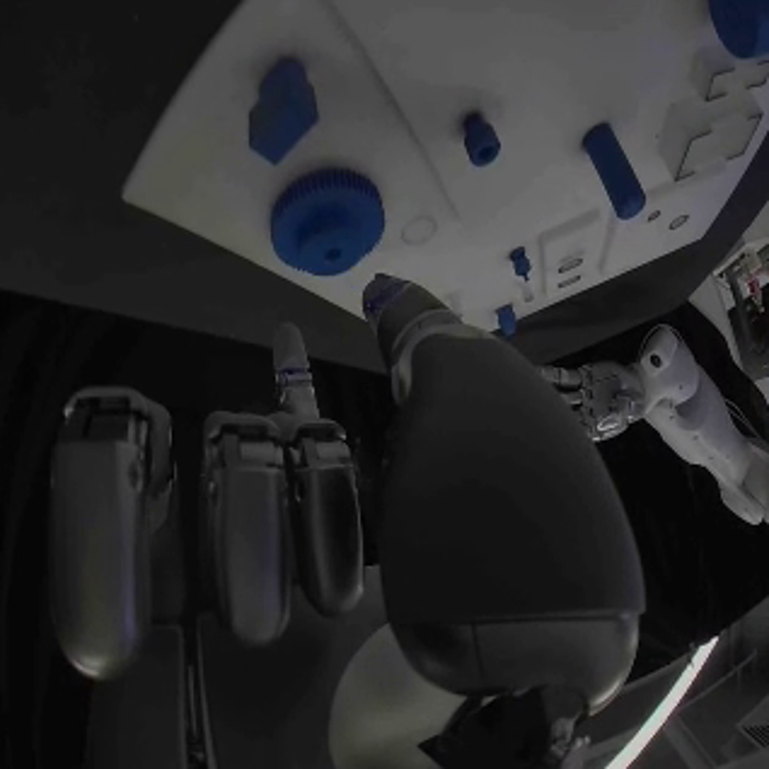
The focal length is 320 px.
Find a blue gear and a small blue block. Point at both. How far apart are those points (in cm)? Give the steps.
Blue gear: pixel (327, 216), depth ≈ 15.3 cm
Small blue block: pixel (284, 110), depth ≈ 8.6 cm
Difference across the image ≈ 0.8 cm
Depth difference = 15.3 - 8.6 = 6.7 cm
Total distance = √(difference across the image² + depth difference²) = √(0.8² + 6.7²) = 6.7 cm
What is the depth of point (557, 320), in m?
0.445
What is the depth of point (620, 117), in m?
0.109
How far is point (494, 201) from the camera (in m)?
0.165
